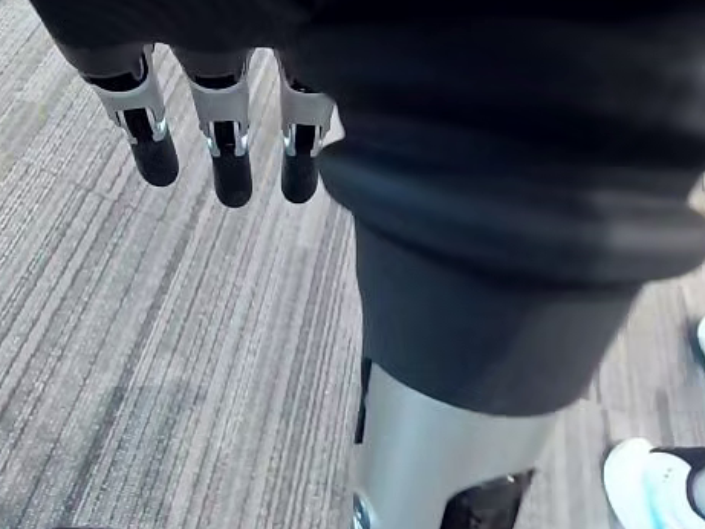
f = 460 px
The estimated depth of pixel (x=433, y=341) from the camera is 68 mm.
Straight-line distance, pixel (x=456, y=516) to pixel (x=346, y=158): 66 mm.
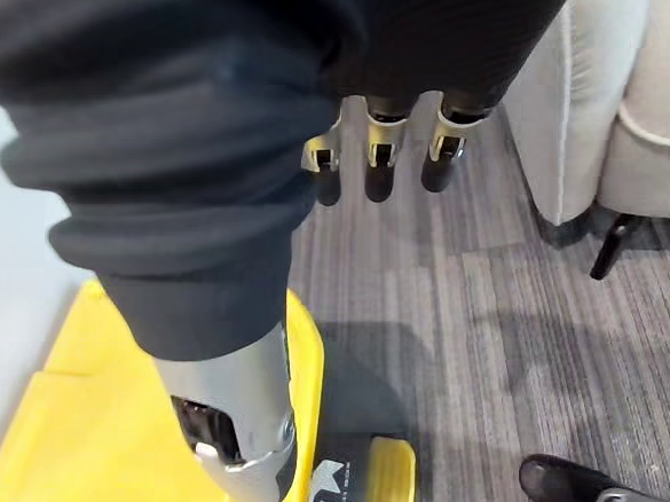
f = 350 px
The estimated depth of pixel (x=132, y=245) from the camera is 47 mm.
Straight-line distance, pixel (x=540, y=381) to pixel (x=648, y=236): 295 mm.
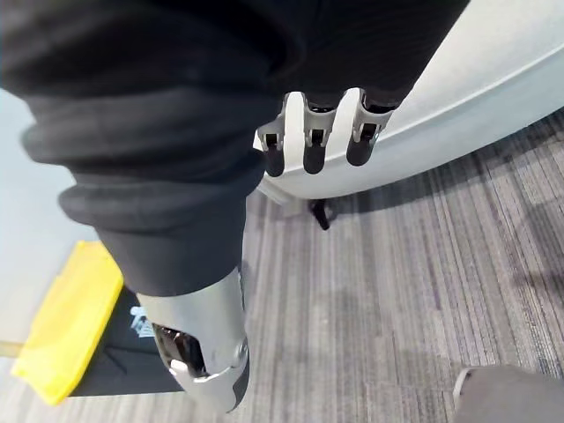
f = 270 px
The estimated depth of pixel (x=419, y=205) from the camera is 616 mm.
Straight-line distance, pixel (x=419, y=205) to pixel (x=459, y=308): 236 mm.
